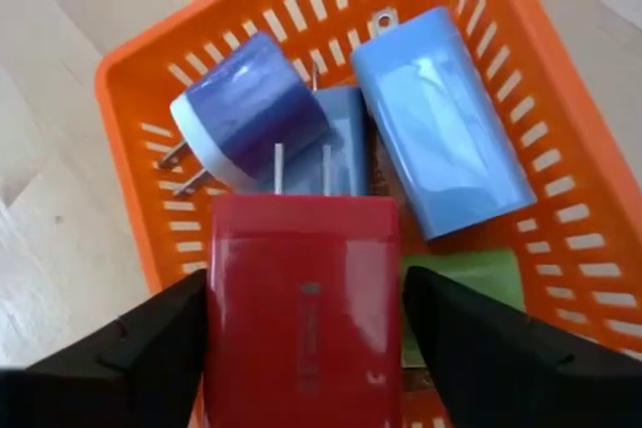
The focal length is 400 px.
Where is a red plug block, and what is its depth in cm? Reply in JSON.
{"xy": [302, 384], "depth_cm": 8.3}
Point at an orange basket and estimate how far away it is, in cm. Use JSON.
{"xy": [589, 243], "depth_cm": 9.0}
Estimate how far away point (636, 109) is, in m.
0.122
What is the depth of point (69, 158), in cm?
19.5
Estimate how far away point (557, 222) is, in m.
0.099
